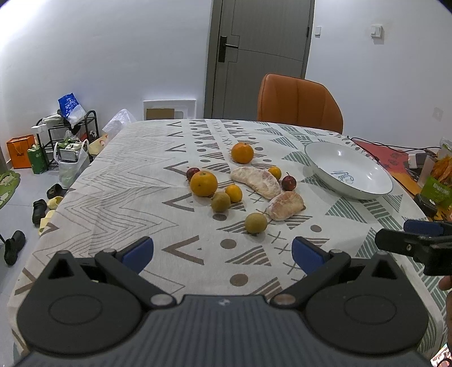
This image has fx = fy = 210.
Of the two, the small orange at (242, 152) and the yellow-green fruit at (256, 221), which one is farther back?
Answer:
The small orange
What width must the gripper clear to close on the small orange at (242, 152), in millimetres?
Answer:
Approx. 43 mm
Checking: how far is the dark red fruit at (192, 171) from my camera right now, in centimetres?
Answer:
Approx. 33 cm
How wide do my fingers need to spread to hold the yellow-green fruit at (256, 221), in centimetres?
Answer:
Approx. 3 cm
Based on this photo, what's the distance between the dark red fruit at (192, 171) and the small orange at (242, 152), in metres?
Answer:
Approx. 0.11 m
